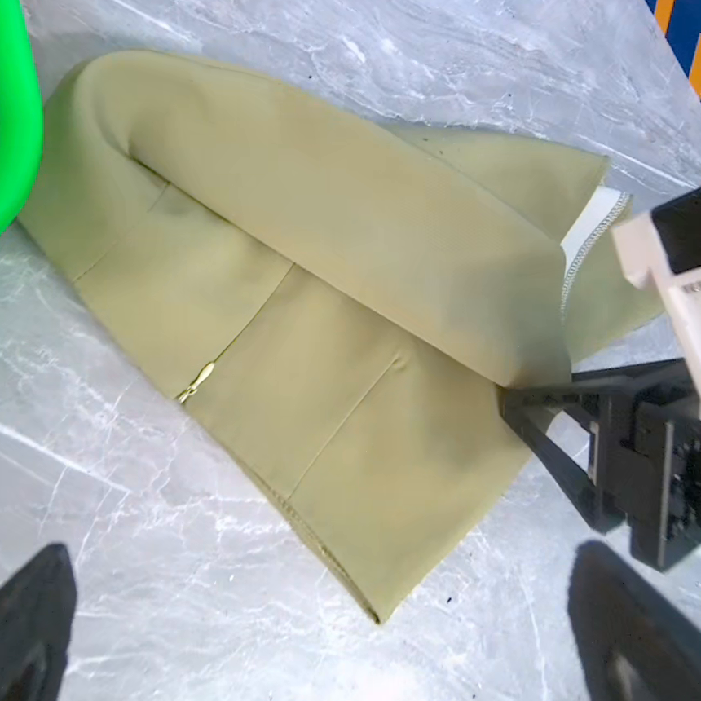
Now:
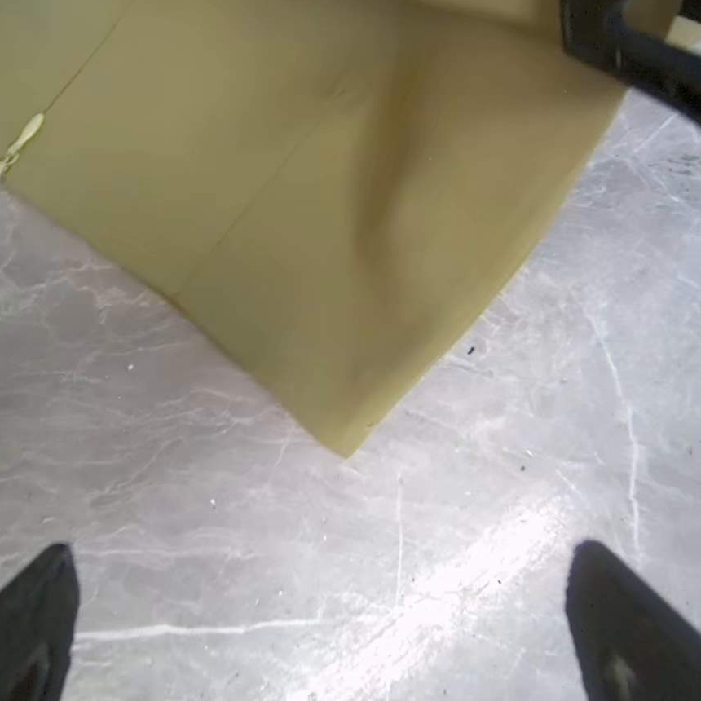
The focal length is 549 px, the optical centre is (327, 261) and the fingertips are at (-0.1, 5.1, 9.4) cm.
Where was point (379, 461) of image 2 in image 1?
[382, 676]
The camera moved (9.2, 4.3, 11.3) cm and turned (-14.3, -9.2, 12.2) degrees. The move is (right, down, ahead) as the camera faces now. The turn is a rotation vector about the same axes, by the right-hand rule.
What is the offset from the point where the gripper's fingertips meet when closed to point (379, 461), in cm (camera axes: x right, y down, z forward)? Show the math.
Match in image 1: (382, 676)
Lens distortion: small
Corrected for the turn = (382, 676) rotated by (14.3, 9.2, -12.2) degrees = (525, 477)
Shift in x = 525 - 379 = 146 px
Pixels from centre = 525 - 327 = 198 px
Depth = (focal length * move right - pixels from centre * move ahead) / shift = (549 * 9.2 - 198 * 11.3) / 146 = (5050.8 - 2237.4) / 146 = 2813.4 / 146 = 19.3 cm
Right of the camera: about 1.8 cm
Down from the camera: about 6.6 cm
Offset = (right, down, depth) - fingertips = (1.8, 6.6, 19.3) - (-0.1, 5.1, 9.4) = (1.9, 1.5, 9.9) cm
Between the fingers? no
